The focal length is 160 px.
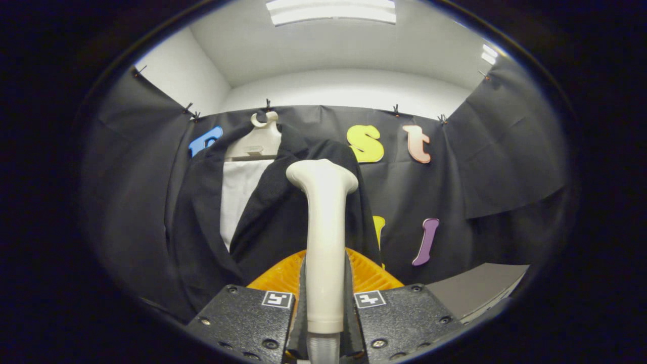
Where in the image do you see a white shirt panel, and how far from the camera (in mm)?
[237, 197], 248 mm

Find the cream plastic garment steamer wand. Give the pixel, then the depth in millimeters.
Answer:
(323,242), 113 millimeters

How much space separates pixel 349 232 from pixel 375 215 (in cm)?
48.0

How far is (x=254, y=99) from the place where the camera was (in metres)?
1.257

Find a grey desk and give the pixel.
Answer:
(479,288)

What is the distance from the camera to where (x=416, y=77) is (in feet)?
3.529

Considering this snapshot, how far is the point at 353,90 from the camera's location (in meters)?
1.088

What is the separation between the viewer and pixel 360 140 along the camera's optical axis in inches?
32.06

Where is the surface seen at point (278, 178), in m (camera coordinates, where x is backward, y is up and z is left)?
(-0.251, 0.010, 0.078)

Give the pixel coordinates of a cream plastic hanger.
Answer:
(260, 139)

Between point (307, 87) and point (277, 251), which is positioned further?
point (307, 87)

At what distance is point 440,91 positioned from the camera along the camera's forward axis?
1006 millimetres

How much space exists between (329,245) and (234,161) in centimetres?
26.7

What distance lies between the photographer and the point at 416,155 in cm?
79.4

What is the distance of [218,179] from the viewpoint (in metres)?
0.259

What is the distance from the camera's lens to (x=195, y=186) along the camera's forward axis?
0.229 m

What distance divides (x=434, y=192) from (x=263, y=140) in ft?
2.780

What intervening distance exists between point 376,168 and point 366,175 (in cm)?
7.2

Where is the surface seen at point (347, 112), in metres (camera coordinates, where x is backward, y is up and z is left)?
(-0.890, 0.500, -0.114)

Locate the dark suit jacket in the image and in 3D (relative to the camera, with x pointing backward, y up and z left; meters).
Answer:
(273,212), at (-0.240, -0.050, 0.085)

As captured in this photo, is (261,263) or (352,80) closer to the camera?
(261,263)
